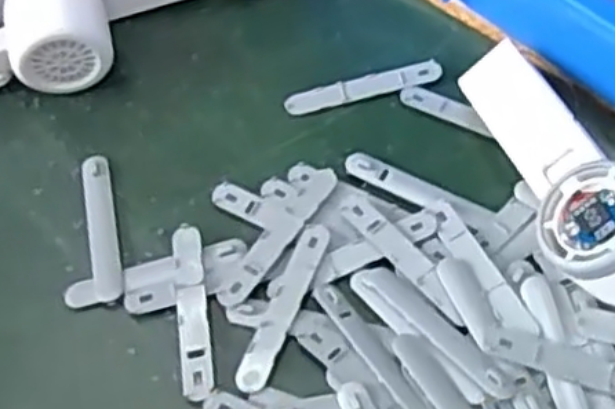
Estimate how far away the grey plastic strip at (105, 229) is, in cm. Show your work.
Edges: (92, 156), (112, 304)
Real size ≈ 8.2 cm
Size in pixels = sqrt((112 - 92)^2 + (304 - 156)^2) = 149 px
Focal length ≈ 890 px
Distance = focal length * real size / size in pixels = 890 * 8.2 / 149 = 49.0 cm
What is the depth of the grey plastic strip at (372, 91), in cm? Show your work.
Edges: (284, 108), (442, 68)
Real size ≈ 9.9 cm
Size in pixels = sqrt((442 - 284)^2 + (108 - 68)^2) = 163 px
Distance = focal length * real size / size in pixels = 890 * 9.9 / 163 = 54.1 cm
